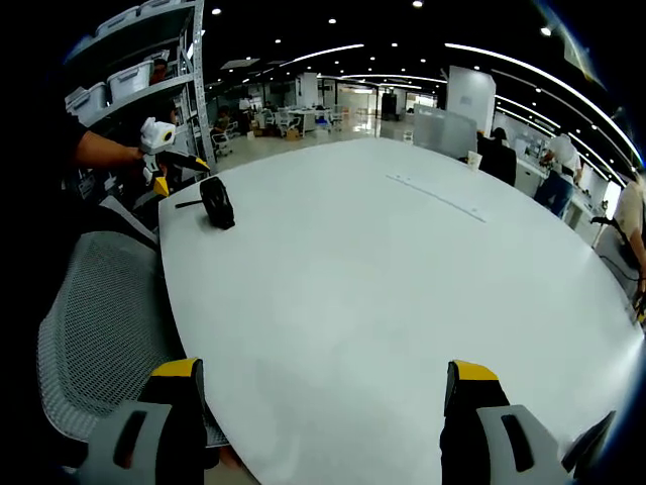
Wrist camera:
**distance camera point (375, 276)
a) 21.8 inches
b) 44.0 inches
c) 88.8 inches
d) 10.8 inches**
d

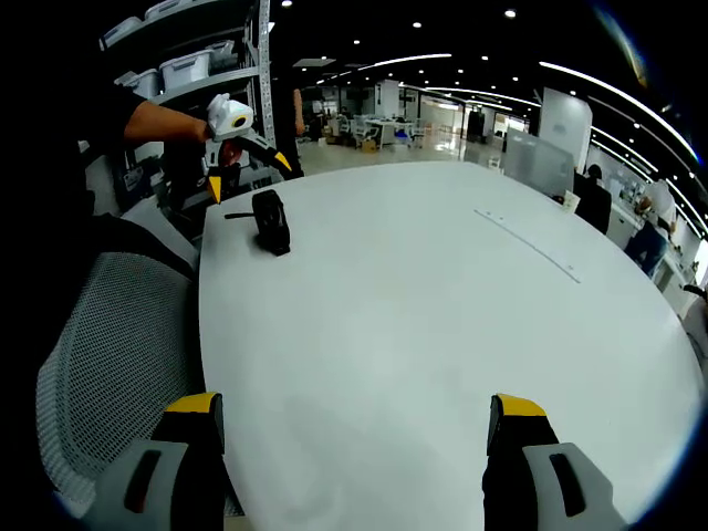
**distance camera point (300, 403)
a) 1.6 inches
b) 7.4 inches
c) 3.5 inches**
b

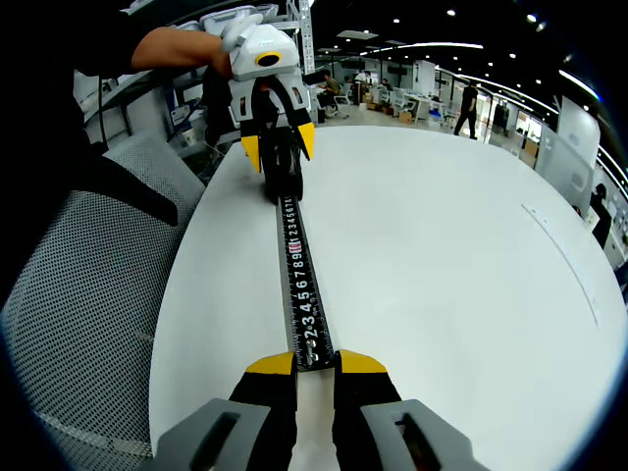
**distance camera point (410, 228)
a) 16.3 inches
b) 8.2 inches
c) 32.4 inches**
b

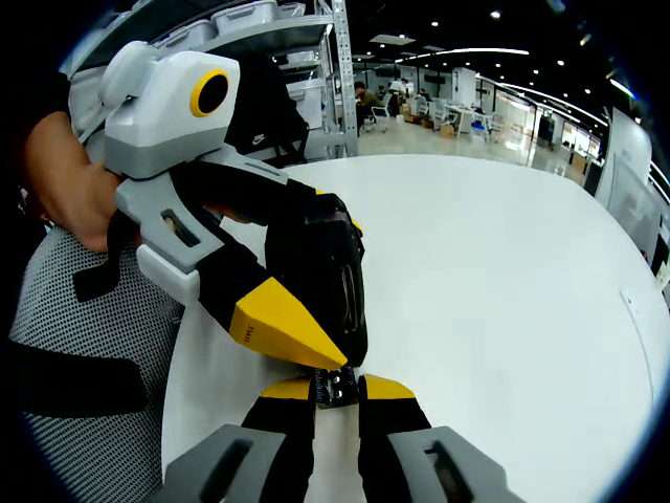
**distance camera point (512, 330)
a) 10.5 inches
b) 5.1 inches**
b

